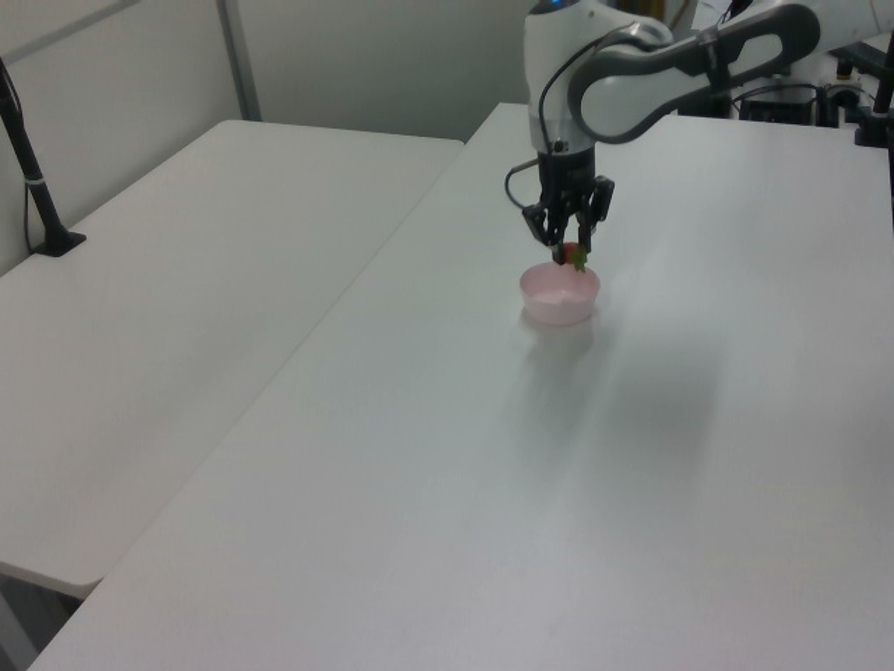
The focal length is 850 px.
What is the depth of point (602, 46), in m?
0.943
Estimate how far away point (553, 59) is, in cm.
98.9
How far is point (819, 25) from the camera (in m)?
0.833
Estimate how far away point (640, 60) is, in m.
0.887
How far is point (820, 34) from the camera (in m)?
0.838
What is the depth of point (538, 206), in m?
1.127
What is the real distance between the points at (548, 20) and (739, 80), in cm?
23.0
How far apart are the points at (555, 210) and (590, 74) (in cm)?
25.2
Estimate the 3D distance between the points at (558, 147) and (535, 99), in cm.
6.4
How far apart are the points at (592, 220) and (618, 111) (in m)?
0.281
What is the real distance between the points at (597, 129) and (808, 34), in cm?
22.4
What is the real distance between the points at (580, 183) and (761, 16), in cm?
31.8
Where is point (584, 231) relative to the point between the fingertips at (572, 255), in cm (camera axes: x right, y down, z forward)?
1.5, -3.1, -1.9
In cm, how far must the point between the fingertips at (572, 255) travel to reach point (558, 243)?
5.0
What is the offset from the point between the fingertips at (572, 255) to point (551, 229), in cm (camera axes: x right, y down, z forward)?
-3.4, -3.1, -3.5
